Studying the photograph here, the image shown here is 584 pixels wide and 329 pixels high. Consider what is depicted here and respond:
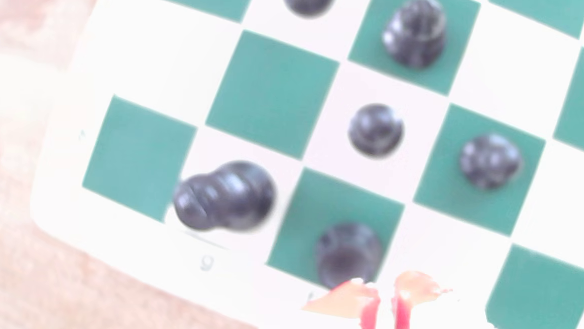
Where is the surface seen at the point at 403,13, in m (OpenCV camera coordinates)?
(0.030, -0.042, 0.166)

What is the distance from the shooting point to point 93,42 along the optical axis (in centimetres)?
21.2

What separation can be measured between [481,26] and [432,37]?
3.6cm

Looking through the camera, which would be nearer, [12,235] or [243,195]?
[243,195]

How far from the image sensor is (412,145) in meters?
0.198

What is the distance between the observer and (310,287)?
203 mm

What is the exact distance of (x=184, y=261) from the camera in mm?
208

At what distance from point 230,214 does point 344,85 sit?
64mm

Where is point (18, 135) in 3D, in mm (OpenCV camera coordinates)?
(-106, -11, 217)

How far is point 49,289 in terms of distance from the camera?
8.54 inches

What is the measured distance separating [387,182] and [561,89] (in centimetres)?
6.7

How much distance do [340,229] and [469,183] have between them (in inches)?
1.75

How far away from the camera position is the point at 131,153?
21.0cm

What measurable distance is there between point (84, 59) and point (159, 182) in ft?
0.179

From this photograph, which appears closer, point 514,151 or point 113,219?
point 514,151

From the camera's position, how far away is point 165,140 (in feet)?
0.684

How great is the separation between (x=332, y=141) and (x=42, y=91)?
11.1 cm

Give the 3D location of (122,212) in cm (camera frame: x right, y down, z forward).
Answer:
(-6.0, 1.7, 21.1)

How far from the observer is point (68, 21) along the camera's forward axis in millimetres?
214

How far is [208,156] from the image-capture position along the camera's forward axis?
8.14 inches
